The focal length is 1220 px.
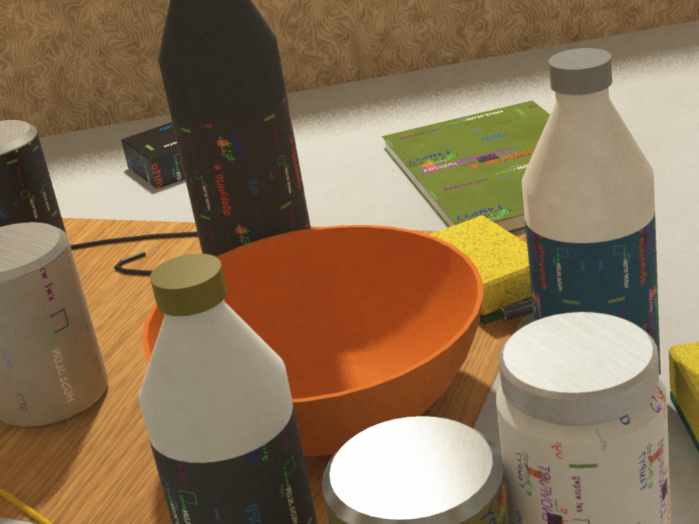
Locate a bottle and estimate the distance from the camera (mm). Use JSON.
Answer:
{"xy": [219, 408], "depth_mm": 506}

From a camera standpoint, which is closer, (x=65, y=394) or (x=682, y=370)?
(x=682, y=370)

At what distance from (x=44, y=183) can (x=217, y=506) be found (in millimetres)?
435

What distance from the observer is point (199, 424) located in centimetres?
50.6

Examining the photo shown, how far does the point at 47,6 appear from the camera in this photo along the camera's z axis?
117.0 cm

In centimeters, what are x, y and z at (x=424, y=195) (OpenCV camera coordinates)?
(5.9, -5.3, 97.2)

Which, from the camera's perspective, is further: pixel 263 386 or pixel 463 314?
pixel 463 314

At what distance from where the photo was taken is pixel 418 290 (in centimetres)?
76.0

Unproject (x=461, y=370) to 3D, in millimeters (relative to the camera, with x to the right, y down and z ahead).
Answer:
(69, 66, 746)

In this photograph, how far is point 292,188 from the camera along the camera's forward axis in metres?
0.797

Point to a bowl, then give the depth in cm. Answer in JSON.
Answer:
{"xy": [354, 322], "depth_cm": 78.0}

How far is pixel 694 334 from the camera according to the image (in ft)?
2.444

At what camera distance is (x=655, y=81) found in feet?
3.670

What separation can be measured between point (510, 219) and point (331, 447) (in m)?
0.305

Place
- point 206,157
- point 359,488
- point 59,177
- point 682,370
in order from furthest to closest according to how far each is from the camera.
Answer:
point 59,177 → point 206,157 → point 682,370 → point 359,488

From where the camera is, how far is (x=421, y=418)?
0.521m

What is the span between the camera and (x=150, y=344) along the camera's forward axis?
693 mm

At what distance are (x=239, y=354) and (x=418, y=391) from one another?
5.94 inches

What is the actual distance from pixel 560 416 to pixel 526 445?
0.070 ft
